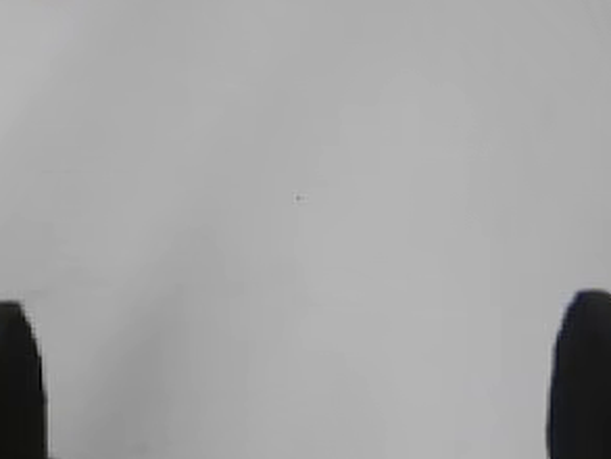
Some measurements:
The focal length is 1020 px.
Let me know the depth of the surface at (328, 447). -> Somewhere near 349 millimetres.
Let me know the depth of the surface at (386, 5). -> Somewhere near 470 millimetres.
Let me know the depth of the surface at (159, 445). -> Somewhere near 353 millimetres.
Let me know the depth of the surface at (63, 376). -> Somewhere near 370 millimetres.
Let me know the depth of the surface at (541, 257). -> Somewhere near 387 millimetres.
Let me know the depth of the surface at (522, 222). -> Somewhere near 397 millimetres.
